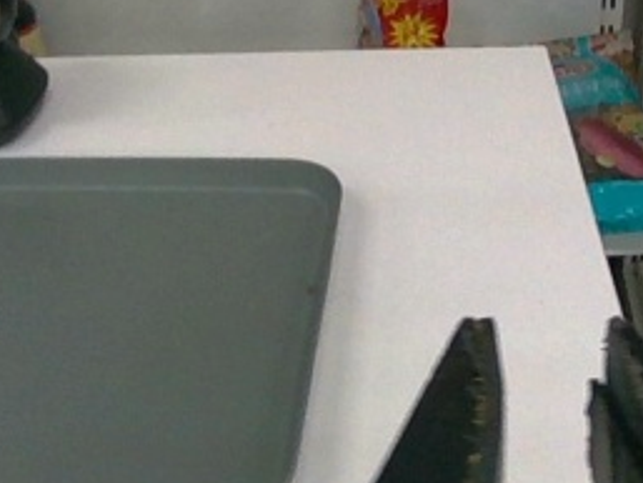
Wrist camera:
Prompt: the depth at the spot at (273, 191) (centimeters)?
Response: around 58.0 centimeters

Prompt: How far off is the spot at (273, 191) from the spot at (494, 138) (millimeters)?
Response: around 146 millimeters

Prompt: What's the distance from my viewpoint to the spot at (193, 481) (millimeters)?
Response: around 423 millimeters

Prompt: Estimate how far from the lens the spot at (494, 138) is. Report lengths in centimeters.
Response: around 62.2 centimeters

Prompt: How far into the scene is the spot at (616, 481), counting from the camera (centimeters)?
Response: around 9.3 centimeters

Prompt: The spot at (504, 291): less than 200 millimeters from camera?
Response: no

